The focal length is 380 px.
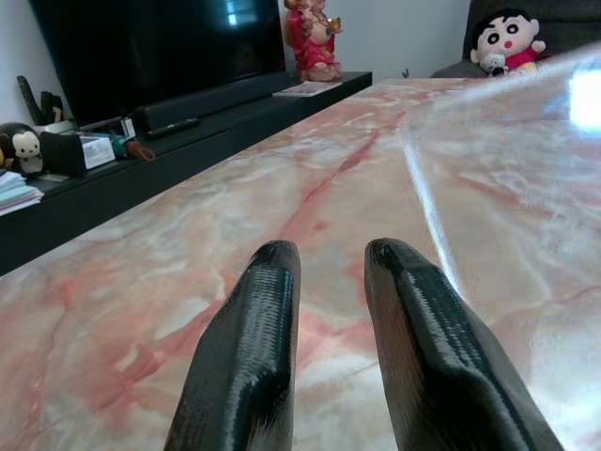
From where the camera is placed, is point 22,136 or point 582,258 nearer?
point 582,258

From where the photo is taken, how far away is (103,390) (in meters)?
0.19

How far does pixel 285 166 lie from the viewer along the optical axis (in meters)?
0.42

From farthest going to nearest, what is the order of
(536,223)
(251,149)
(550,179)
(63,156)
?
(63,156)
(251,149)
(550,179)
(536,223)

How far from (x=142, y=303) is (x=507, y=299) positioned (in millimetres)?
216

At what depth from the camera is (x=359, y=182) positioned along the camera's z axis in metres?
0.36

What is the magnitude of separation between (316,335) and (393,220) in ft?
0.42

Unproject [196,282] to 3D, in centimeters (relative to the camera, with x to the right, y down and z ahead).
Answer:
(-7.0, 3.9, 25.5)

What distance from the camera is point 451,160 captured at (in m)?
0.38

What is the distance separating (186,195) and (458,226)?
0.26 meters

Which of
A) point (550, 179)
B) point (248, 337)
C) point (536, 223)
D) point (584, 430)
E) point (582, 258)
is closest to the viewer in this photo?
point (248, 337)

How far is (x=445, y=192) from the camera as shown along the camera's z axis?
32.4 cm

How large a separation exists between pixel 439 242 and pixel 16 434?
25.0cm

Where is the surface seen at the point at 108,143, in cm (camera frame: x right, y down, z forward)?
(-51.2, -21.2, 100.9)

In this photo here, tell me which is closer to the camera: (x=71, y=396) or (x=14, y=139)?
(x=71, y=396)

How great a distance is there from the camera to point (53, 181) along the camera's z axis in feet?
3.05

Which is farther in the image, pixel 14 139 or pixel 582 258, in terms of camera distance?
pixel 14 139

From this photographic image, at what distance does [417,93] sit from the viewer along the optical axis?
66.9 cm

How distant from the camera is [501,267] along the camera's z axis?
0.23m

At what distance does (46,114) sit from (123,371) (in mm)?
1280

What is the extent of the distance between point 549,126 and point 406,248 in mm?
456

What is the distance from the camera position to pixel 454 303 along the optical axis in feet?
0.22

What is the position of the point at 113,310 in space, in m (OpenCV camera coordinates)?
(-0.118, 0.054, 0.238)
